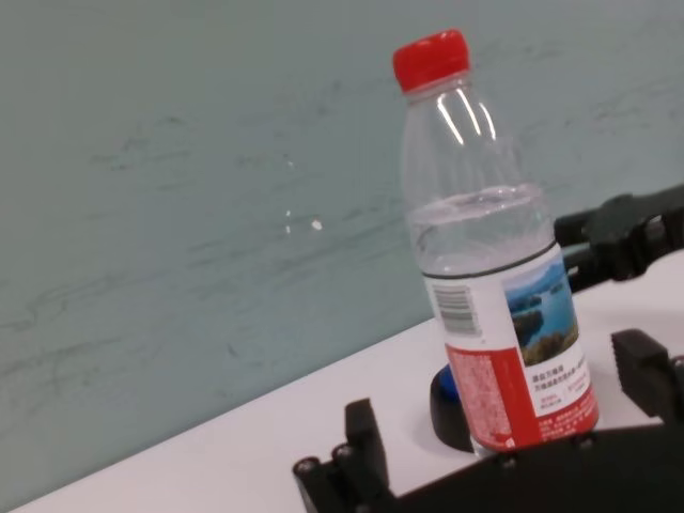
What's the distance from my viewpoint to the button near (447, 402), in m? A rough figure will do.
0.40m

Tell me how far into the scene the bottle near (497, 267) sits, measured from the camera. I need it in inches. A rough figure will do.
11in

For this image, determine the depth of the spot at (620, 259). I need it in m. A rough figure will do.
0.34m

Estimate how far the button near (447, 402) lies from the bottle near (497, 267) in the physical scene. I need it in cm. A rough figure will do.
15cm

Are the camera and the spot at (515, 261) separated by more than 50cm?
Nope

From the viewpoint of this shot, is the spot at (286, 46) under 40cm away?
Nope

